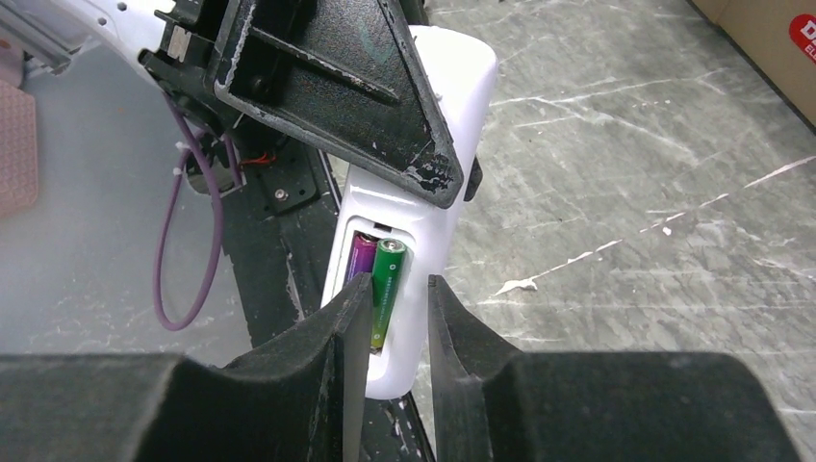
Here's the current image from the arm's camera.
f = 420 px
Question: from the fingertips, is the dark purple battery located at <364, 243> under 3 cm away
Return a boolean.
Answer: true

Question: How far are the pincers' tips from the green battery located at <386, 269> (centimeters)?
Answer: about 0.7 cm

